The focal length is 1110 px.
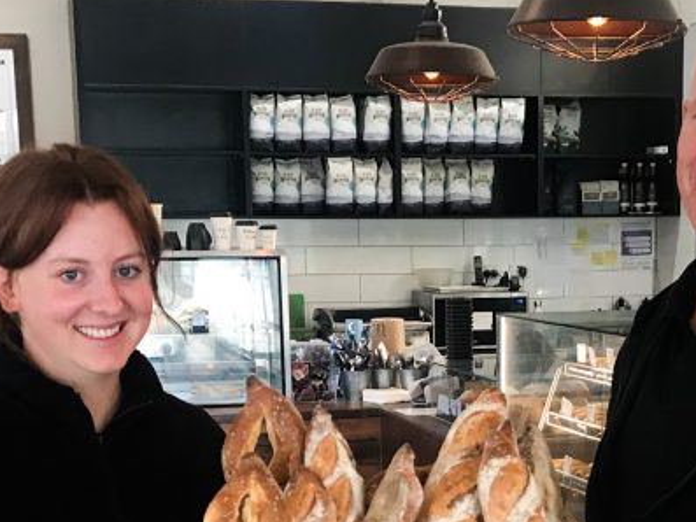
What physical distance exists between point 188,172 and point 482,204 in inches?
69.4

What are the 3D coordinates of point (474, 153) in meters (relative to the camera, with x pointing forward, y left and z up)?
(6.74, -0.76, 0.64)

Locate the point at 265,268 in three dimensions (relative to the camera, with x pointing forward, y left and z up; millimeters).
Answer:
(4567, 331, -35)

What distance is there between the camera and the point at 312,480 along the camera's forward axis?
100 centimetres

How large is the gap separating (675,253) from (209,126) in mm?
3088

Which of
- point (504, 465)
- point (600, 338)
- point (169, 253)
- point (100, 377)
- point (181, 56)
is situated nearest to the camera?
point (504, 465)

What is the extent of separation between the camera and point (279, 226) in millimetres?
6788

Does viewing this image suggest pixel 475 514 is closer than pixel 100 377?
Yes

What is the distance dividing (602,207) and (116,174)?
5.95 m

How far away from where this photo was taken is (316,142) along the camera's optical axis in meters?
6.52

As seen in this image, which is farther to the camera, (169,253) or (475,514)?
(169,253)

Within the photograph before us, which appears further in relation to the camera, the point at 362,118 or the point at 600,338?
the point at 362,118

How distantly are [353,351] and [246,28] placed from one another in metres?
2.50

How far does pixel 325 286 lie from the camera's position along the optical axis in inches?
270

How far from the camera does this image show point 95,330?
4.18 ft

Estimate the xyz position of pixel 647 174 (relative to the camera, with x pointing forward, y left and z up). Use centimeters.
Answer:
(713, -193, 56)

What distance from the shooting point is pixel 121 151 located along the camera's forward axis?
258 inches

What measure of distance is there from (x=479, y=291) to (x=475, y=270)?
8.4 inches

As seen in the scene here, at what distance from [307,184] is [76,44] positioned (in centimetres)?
146

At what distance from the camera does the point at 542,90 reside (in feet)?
22.4

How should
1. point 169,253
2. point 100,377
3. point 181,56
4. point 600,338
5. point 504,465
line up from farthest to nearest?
point 181,56
point 169,253
point 600,338
point 100,377
point 504,465

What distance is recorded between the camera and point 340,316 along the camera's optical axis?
6.80 metres

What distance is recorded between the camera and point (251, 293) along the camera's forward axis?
15.0 ft
